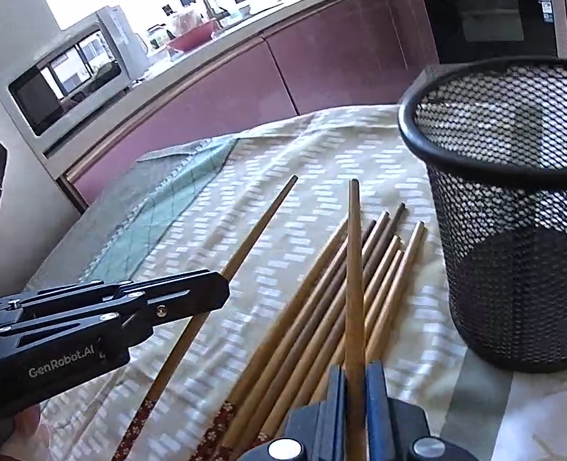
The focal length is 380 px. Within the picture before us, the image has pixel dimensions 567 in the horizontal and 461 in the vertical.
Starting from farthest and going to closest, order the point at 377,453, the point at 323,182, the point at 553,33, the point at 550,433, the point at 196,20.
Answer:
the point at 553,33
the point at 196,20
the point at 323,182
the point at 550,433
the point at 377,453

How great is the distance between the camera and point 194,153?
1.535ft

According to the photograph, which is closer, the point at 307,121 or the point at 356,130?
the point at 356,130

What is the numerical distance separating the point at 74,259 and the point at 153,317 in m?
0.334

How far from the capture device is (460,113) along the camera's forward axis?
0.131 m

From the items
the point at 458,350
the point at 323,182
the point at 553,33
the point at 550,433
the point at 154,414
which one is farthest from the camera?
the point at 553,33

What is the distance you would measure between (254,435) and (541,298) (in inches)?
5.14

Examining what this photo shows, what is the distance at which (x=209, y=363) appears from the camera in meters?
0.203

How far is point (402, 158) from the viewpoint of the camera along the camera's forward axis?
274mm

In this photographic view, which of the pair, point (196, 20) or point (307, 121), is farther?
point (196, 20)

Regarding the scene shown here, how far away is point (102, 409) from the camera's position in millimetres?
212

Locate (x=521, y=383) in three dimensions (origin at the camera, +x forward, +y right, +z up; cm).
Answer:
(12.0, 9.3, -5.9)

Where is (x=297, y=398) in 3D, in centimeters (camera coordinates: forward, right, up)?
(15.7, 0.4, -7.3)

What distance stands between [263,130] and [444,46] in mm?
2185

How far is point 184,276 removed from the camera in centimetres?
18.4

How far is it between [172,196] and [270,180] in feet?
0.442

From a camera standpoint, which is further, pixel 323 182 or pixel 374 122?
pixel 374 122

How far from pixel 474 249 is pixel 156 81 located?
0.890 metres

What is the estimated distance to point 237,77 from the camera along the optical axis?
1032 millimetres

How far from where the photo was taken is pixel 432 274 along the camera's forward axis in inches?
7.17

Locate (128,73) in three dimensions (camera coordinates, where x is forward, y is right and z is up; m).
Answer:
(0.912, -0.428, 0.430)

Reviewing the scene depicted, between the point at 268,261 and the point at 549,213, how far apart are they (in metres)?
0.187

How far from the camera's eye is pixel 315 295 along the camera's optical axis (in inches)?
7.96
